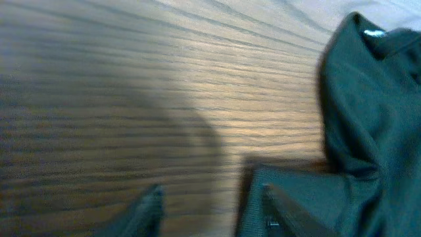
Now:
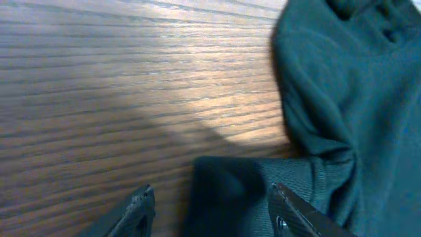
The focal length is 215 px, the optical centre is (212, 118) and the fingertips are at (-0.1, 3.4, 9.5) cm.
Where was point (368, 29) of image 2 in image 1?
[399, 71]
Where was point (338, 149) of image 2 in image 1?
[367, 168]
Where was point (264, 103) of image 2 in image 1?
[309, 121]
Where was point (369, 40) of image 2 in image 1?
[398, 80]
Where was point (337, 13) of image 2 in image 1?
[373, 54]
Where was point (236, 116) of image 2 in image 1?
[287, 129]
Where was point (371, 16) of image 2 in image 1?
[403, 60]
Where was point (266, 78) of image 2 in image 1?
[311, 101]
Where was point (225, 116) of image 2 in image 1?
[279, 128]
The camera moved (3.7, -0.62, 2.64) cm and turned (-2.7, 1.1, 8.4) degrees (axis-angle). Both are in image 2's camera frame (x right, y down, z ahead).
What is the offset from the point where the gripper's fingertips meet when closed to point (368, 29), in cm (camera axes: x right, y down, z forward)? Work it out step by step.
In image 1: (399, 71)
Lens distortion: small
Without the rotation = (399, 71) rotated by (2.7, -1.1, -8.4) degrees = (385, 35)
Disparity in x = 385 - 368 = 17 px
Pixels from centre = 385 - 212 = 173 px
Depth = (focal length * move right - pixels from centre * move ahead) / disparity = (215 * 3.7 - 173 * 2.64) / 17 = (795.5 - 456.72) / 17 = 338.78 / 17 = 19.9 cm
Right of the camera ≈ 14.7 cm
Down from the camera ≈ -8.4 cm
Offset = (right, down, depth) - fingertips = (14.7, -8.4, 19.9) - (-0.1, 3.4, 9.5) = (14.8, -11.8, 10.4) cm
Between the fingers? no
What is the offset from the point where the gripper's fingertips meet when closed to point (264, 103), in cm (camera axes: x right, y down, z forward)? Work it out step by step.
In image 1: (309, 121)
Lens distortion: small
Without the rotation = (309, 121) rotated by (2.7, -1.1, -8.4) degrees = (303, 97)
Disparity in x = 303 - 264 = 39 px
Pixels from centre = 303 - 212 = 91 px
Depth = (focal length * move right - pixels from centre * move ahead) / disparity = (215 * 3.7 - 91 * 2.64) / 39 = (795.5 - 240.24) / 39 = 555.26 / 39 = 14.2 cm
Right of the camera = (x - centre x) * depth / focal length = (264 - 212) * 14.2 / 215 = 3.4 cm
Down from the camera = (y - centre y) * depth / focal length = (103 - 118) * 14.2 / 215 = -1.0 cm
Offset = (right, down, depth) - fingertips = (3.4, -1.0, 14.2) - (-0.1, 3.4, 9.5) = (3.5, -4.4, 4.7) cm
Between the fingers? no
